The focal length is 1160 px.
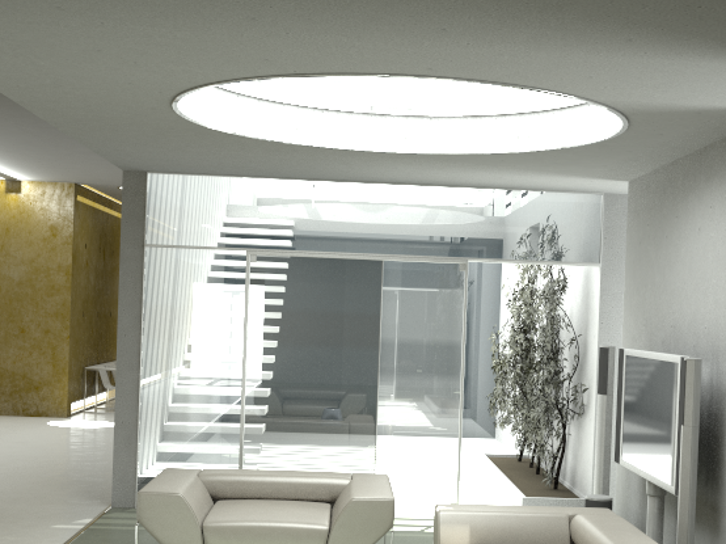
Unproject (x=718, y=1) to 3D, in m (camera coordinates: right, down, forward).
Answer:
(1.16, -0.88, 3.79)

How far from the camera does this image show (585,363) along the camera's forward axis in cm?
993

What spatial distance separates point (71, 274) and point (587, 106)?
11.1 meters

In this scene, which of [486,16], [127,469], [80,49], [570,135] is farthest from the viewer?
[127,469]

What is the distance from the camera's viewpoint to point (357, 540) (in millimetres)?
6653

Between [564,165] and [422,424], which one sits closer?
[564,165]

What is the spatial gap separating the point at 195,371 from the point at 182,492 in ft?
9.06

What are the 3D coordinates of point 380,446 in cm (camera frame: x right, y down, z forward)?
(14, 141, 938)

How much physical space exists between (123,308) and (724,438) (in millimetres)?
5081

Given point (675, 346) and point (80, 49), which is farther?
point (675, 346)

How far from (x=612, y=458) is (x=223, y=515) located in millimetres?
3919

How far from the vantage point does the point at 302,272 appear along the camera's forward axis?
9417mm

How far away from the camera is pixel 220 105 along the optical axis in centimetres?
701

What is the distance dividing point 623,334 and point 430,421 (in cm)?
177

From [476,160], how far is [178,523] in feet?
10.2

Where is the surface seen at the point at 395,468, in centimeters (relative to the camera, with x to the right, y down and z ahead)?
(26, 160, 938)

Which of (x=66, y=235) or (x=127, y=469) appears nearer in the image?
(x=127, y=469)

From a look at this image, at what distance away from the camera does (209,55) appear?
5.01 meters

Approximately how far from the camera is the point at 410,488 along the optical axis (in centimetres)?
938

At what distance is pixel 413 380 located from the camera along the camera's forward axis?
940 centimetres

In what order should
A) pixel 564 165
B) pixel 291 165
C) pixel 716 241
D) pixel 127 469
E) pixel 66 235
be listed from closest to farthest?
pixel 716 241, pixel 564 165, pixel 291 165, pixel 127 469, pixel 66 235

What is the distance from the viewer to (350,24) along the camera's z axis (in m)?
4.35

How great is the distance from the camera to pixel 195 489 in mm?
7060
